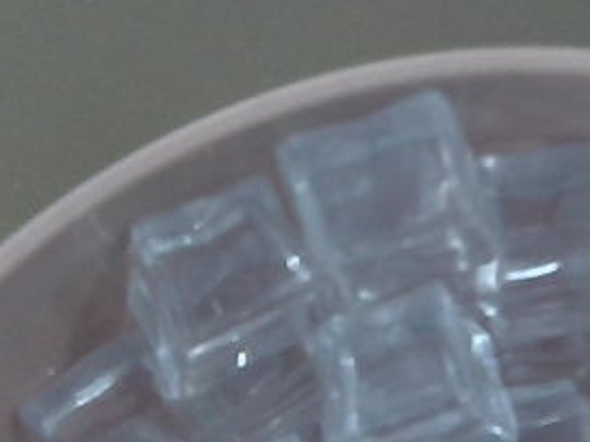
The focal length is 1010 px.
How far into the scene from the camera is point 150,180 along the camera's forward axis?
0.140 meters

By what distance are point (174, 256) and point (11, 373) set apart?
3.0cm

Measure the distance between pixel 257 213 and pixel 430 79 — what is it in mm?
31

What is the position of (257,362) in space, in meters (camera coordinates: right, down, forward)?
(-0.006, 0.022, 0.156)

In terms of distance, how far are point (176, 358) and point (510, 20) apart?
4.96 inches

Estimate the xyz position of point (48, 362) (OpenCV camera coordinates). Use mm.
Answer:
(-37, 21, 159)

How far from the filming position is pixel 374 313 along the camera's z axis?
0.500 feet

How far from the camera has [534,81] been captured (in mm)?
138

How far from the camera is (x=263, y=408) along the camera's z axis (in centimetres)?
15.9

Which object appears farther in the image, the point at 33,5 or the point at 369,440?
the point at 33,5

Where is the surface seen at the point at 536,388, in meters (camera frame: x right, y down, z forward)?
(0.040, 0.028, 0.164)

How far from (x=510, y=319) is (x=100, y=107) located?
0.395 ft

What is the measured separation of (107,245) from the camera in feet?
0.482

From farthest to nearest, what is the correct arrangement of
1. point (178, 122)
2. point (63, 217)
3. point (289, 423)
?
point (178, 122), point (289, 423), point (63, 217)

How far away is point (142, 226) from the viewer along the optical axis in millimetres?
147

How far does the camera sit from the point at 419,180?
0.472ft

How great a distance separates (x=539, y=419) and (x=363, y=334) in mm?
35

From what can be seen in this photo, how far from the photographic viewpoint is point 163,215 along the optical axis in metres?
0.147

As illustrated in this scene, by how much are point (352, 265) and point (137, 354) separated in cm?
3.7

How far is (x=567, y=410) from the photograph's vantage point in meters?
0.164

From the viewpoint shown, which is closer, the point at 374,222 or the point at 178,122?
the point at 374,222

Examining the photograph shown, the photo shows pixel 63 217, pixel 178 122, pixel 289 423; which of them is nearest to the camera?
pixel 63 217
